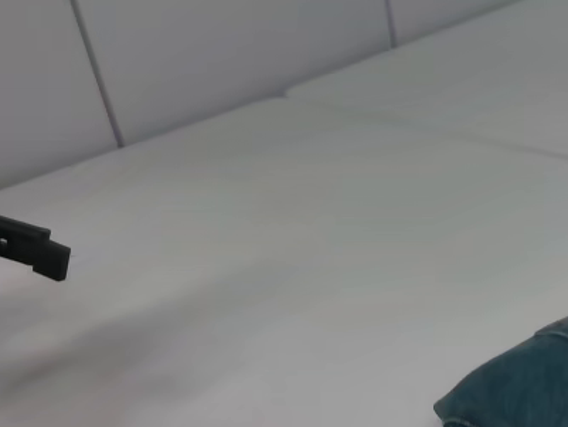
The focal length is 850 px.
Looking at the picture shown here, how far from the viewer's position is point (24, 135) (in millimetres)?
896

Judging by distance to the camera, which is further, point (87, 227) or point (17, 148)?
point (17, 148)

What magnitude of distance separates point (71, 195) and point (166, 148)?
12.3 centimetres

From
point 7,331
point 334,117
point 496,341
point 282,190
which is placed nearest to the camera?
point 496,341

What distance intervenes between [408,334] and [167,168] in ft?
1.432

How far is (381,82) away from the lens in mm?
976

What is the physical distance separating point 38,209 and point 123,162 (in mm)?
113

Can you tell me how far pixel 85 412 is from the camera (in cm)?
47.8

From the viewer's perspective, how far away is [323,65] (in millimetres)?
1052

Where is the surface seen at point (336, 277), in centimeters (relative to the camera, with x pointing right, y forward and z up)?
(3.4, 55.8, -4.2)

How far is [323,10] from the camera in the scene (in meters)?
1.032

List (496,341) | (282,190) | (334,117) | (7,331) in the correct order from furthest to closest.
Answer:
(334,117)
(282,190)
(7,331)
(496,341)

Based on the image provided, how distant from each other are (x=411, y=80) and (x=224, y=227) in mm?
379

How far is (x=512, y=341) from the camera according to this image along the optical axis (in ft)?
1.457

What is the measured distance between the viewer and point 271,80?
1020mm

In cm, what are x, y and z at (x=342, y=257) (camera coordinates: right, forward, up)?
(3.9, 58.2, -3.0)

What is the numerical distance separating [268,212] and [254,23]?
1.213ft

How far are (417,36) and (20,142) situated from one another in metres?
0.512

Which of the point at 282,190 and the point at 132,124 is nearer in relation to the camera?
the point at 282,190

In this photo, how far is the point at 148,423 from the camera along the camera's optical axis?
1.488ft

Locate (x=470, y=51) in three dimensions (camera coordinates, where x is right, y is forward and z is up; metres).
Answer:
(0.223, 1.018, 0.193)

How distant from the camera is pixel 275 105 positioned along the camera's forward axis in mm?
984
